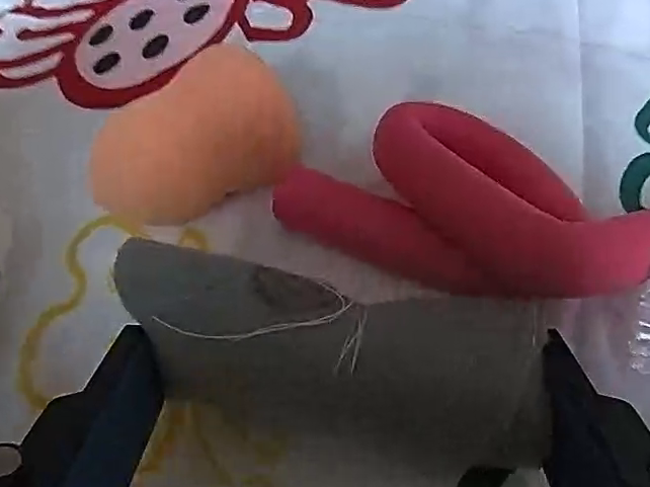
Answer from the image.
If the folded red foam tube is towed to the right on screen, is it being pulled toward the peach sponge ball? no
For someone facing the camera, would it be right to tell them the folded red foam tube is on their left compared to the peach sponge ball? yes
